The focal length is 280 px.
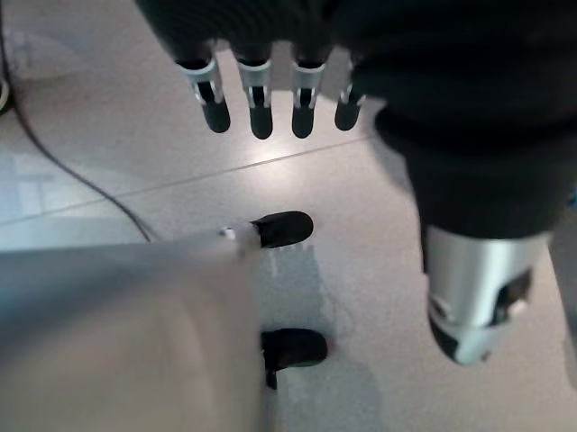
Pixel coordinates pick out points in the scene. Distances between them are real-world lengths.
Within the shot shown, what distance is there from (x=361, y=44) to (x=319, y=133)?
56.0cm

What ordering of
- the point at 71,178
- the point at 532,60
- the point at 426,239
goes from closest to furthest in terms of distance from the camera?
the point at 532,60 < the point at 426,239 < the point at 71,178

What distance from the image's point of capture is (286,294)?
57.8 centimetres

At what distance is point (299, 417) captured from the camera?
0.57 metres

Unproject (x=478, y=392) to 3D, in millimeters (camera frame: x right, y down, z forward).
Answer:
(372, 324, 568)

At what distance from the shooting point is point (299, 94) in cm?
16.0

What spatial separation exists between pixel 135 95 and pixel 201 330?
22.67 inches

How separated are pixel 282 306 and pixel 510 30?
566 mm

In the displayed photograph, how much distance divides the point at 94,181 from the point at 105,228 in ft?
0.32

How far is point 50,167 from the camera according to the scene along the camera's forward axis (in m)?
0.56

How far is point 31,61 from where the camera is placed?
1.853ft

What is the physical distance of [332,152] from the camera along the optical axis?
1.955 ft

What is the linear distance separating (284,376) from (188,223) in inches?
14.55

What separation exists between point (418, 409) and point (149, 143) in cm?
76.7

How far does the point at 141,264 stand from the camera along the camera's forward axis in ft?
0.55

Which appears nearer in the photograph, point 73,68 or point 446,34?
point 446,34

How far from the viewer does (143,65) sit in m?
0.57

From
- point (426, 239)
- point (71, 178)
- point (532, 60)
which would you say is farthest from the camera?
point (71, 178)

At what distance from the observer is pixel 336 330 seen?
1.887 feet

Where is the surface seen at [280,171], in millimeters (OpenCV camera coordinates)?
(-27, -129, 589)

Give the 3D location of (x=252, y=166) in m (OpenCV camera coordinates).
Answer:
(-0.086, -0.140, 0.588)

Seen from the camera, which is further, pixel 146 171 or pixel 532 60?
pixel 146 171

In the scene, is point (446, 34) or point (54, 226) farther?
point (54, 226)
